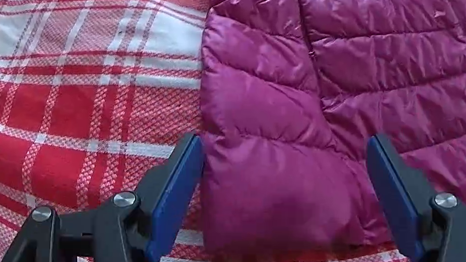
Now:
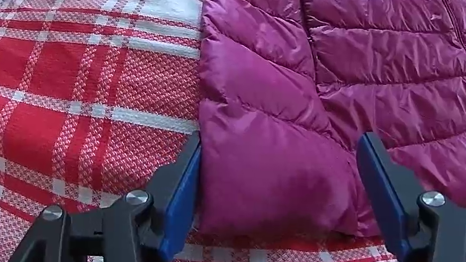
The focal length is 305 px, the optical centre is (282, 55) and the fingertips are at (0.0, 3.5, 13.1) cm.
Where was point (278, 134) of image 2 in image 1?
[277, 158]
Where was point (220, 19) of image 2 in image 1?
[218, 48]
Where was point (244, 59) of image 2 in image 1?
[242, 86]
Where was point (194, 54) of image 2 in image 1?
[197, 85]
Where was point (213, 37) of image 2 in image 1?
[211, 69]
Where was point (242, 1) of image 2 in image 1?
[240, 26]
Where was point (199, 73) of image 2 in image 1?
[201, 105]
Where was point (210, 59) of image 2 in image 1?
[209, 93]
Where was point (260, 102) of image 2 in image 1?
[258, 128]
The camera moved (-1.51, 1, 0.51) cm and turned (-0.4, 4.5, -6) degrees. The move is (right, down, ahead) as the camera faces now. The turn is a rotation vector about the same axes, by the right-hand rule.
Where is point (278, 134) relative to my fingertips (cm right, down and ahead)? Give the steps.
Match in image 1: (277, 158)
Lens distortion: small
Without the rotation = (277, 158) rotated by (0.4, -4.5, 6) degrees = (242, 154)
Parallax in x = 242 - 278 = -36 px
Pixels from centre = 242 - 282 = -40 px
Depth = (focal length · move right - pixels from centre · move ahead) / parallax = (305 · (-1.51) - (-40) · 0.51) / (-36) = (-460.55 - (-20.4)) / (-36) = -440.15 / (-36) = 12.2 cm
Right of the camera = (x - centre x) · depth / focal length = (278 - 282) · 12.2 / 305 = -0.2 cm
Down from the camera = (y - centre y) · depth / focal length = (134 - 55) · 12.2 / 305 = 3.2 cm
From the fingertips = (right, down, depth) - fingertips = (-0.2, 3.2, 12.2) - (0.0, 3.5, 13.1) = (-0.2, -0.3, -0.9) cm
Between the fingers? yes
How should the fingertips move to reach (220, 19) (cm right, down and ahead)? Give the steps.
Match in image 1: (218, 48)
Lens distortion: small
Without the rotation = (218, 48) rotated by (0.4, -4.5, 6) degrees = (194, 38)
Parallax in x = 194 - 220 = -26 px
Pixels from centre = 194 - 282 = -88 px
Depth = (focal length · move right - pixels from centre · move ahead) / parallax = (305 · (-1.51) - (-88) · 0.51) / (-26) = (-460.55 - (-44.88)) / (-26) = -415.67 / (-26) = 16.0 cm
Right of the camera = (x - centre x) · depth / focal length = (220 - 282) · 16.0 / 305 = -3.3 cm
Down from the camera = (y - centre y) · depth / focal length = (19 - 55) · 16.0 / 305 = -1.9 cm
From the fingertips = (right, down, depth) - fingertips = (-3.3, -1.9, 16.0) - (0.0, 3.5, 13.1) = (-3.3, -5.4, 2.9) cm
Between the fingers? no
